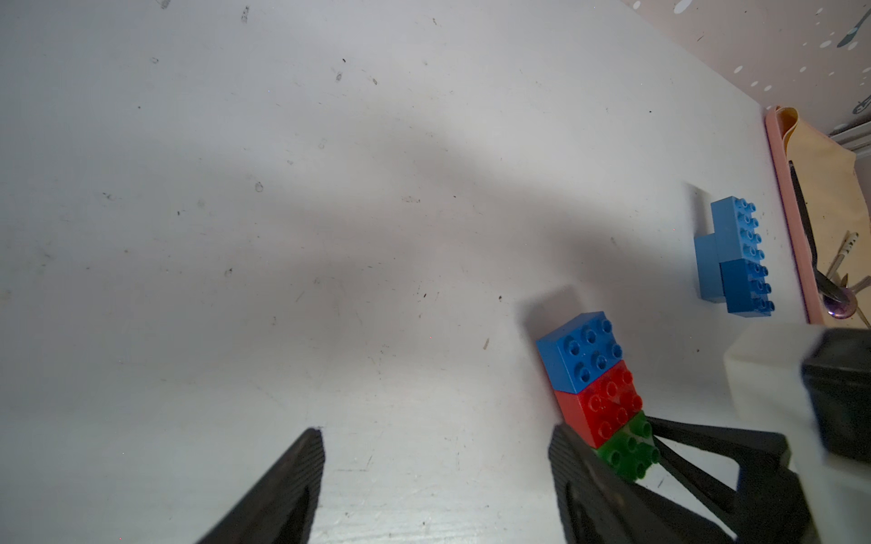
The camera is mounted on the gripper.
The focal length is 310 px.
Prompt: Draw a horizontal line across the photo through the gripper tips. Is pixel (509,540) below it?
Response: Yes.

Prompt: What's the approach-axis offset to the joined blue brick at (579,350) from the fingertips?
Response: Approx. 94mm.

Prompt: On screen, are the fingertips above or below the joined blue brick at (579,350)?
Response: Below.

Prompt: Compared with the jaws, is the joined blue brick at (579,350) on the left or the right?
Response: Right.

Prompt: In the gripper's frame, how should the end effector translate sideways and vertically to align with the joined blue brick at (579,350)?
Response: 96mm right and 49mm down.

